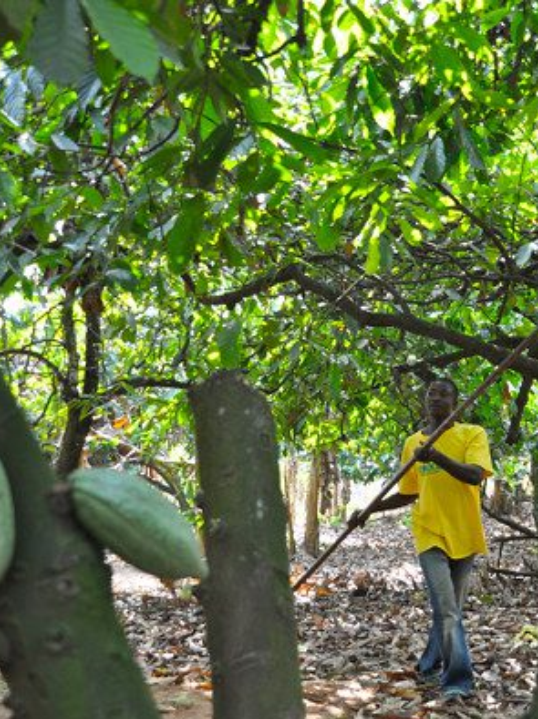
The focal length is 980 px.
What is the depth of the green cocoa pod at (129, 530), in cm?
85.5
